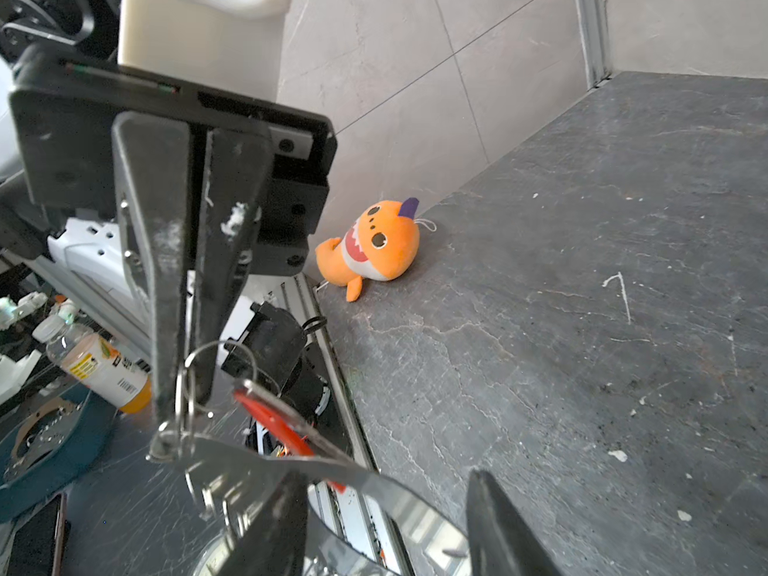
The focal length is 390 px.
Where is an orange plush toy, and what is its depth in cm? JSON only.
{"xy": [374, 252], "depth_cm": 57.6}
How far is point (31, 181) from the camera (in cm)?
13.3
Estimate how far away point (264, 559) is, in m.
0.067
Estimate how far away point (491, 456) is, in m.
0.367
